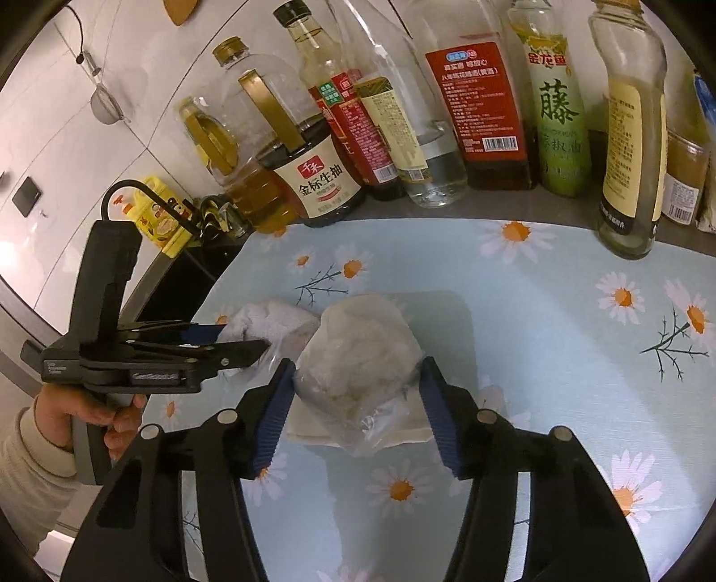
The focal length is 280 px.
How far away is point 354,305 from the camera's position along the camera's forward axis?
0.148m

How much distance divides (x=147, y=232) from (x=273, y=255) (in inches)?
21.26

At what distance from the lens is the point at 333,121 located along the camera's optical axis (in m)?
0.228

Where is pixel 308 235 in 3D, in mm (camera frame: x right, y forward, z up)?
(-57, 331, 76)

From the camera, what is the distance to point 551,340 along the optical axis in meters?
0.133

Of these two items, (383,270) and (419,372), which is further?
(383,270)

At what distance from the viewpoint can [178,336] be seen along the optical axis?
20.6 cm

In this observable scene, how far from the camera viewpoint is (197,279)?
2.312 feet

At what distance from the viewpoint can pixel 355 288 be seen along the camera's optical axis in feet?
0.782

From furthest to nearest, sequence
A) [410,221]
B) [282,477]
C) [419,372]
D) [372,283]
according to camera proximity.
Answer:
1. [410,221]
2. [372,283]
3. [282,477]
4. [419,372]

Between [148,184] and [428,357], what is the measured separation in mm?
830

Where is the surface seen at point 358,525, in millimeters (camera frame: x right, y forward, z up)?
(2, 121, -135)

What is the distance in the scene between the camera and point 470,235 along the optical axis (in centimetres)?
21.0

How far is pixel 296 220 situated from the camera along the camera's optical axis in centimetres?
37.3

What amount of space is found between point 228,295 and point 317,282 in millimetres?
156

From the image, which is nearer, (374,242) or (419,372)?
(419,372)

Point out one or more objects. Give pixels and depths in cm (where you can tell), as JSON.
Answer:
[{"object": "flat paper napkin", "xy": [309, 430]}, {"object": "dark sink", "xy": [179, 287], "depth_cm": 66.7}, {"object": "green-labelled bottle", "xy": [560, 103]}]

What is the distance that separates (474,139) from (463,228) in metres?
0.081
